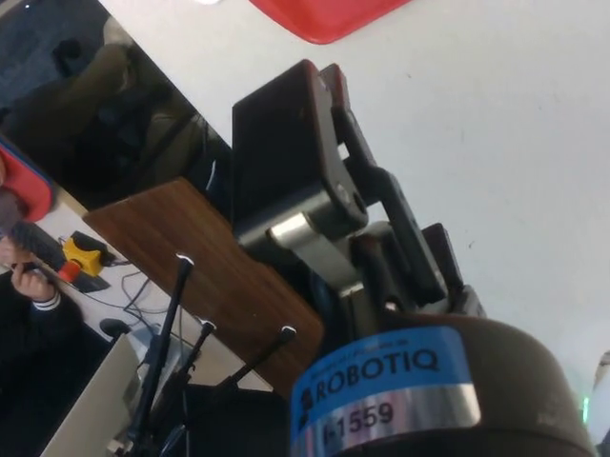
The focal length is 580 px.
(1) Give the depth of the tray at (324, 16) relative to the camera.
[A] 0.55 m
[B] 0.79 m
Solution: A
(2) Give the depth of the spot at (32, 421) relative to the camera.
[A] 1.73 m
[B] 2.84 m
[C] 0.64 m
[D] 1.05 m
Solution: B
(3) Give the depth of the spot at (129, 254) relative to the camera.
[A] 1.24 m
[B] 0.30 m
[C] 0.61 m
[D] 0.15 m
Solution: A
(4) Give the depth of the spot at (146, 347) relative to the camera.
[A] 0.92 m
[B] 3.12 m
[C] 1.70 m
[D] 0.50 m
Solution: C
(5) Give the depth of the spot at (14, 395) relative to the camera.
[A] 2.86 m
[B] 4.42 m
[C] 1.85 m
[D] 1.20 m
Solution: A
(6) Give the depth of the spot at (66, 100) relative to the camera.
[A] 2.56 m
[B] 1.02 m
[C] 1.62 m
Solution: C
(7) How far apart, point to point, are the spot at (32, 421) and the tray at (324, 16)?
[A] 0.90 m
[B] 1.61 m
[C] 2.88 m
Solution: C
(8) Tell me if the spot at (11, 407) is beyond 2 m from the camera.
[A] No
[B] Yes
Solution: B
